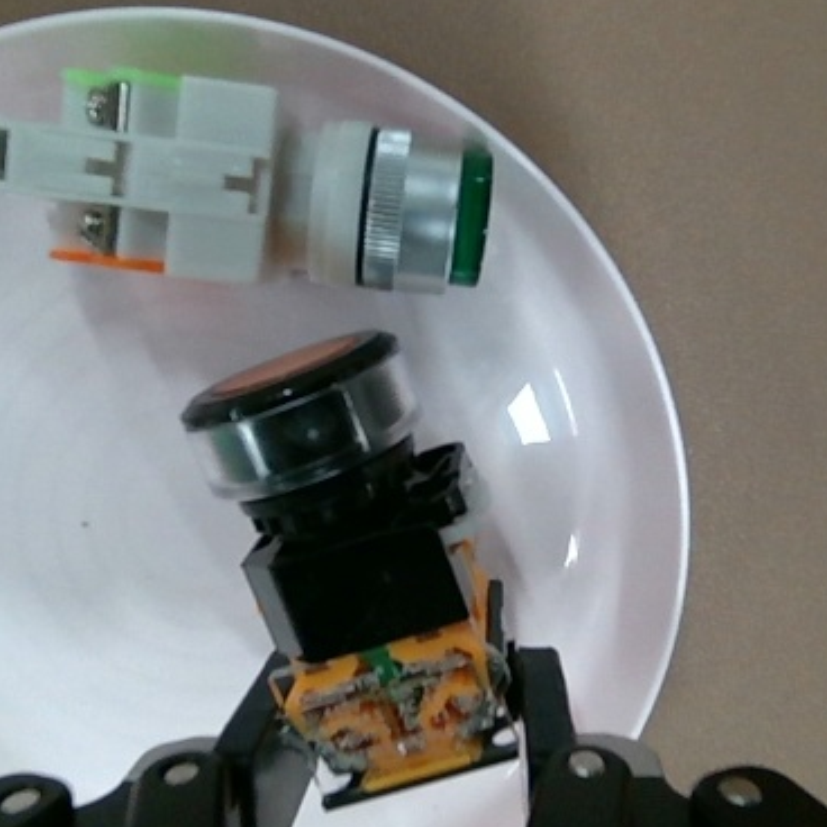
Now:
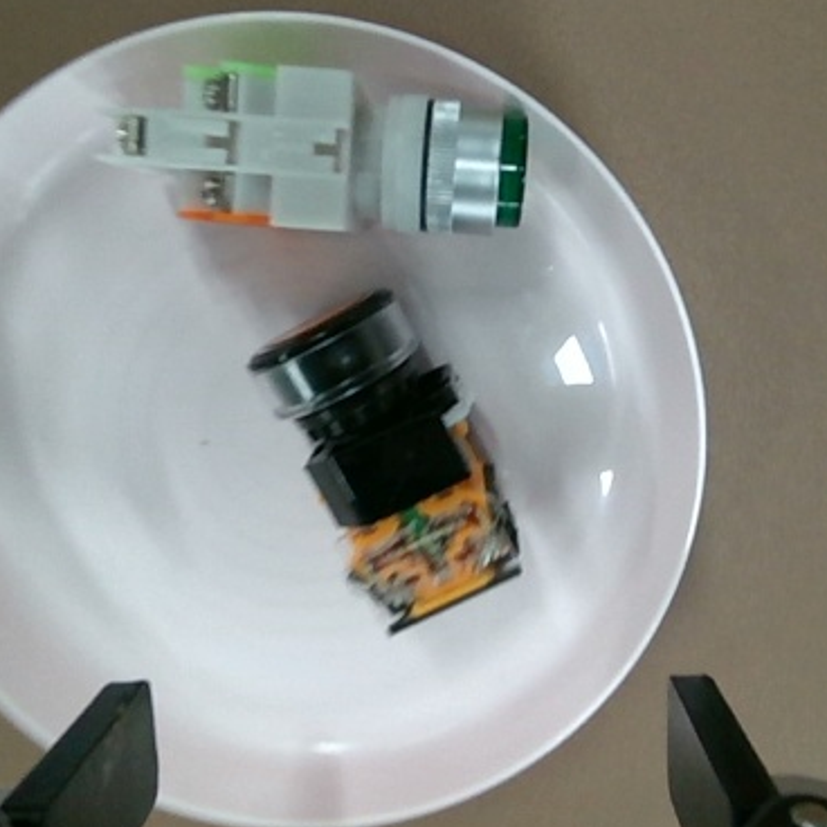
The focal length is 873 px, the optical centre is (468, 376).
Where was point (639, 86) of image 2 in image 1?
[621, 122]
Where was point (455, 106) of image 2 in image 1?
[404, 138]
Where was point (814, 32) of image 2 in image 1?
[824, 71]
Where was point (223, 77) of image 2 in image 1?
[112, 86]
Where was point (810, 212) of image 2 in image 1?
[811, 277]
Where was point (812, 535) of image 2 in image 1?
[798, 646]
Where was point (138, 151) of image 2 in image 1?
out of view
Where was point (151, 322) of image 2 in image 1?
[23, 377]
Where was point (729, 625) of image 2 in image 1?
[701, 746]
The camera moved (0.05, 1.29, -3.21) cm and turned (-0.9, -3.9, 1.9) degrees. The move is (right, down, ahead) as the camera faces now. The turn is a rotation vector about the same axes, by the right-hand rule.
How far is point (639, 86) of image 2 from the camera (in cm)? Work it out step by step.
In image 1: (621, 122)
Lens distortion: small
With the camera's turn undone = (621, 122) rotated by (0.9, 3.9, -1.9) degrees = (675, 97)
Parallax in x = 675 - 639 = 36 px
Pixels from centre = 675 - 468 = 207 px
Depth = (focal length * move right - pixels from centre * move ahead) / parallax = (873 * 0.05 - 207 * (-3.21)) / 36 = (43.65 - (-664.47)) / 36 = 708.12 / 36 = 19.7 cm
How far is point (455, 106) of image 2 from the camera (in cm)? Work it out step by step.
In image 1: (404, 138)
Lens distortion: small
With the camera's turn undone = (404, 138) rotated by (0.9, 3.9, -1.9) degrees = (455, 125)
Parallax in y = 125 - 106 = 19 px
Pixels from centre = 125 - 376 = -251 px
Depth = (focal length * move down - pixels from centre * move ahead) / parallax = (873 * 1.29 - (-251) * (-3.21)) / 19 = (1126.17 - 805.71) / 19 = 320.46 / 19 = 16.9 cm
